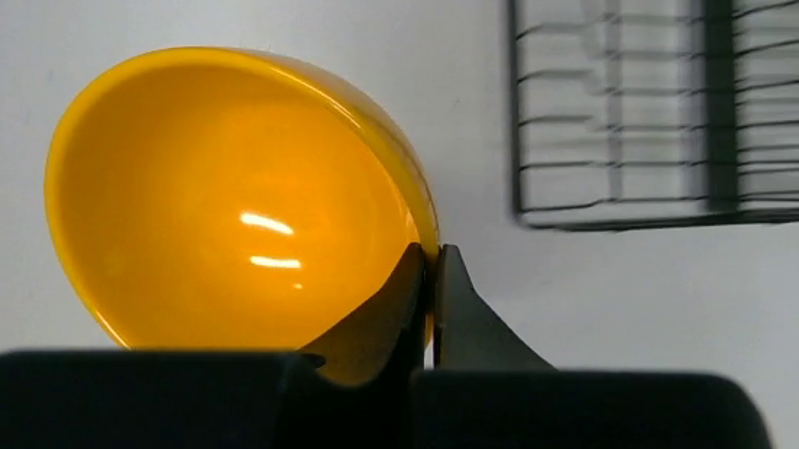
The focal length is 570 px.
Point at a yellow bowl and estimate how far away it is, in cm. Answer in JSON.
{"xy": [236, 197], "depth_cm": 18.3}
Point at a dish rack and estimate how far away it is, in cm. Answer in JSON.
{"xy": [696, 45], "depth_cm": 40.3}
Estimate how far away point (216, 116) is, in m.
0.169
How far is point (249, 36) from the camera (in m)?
0.371
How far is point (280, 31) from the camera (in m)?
0.374
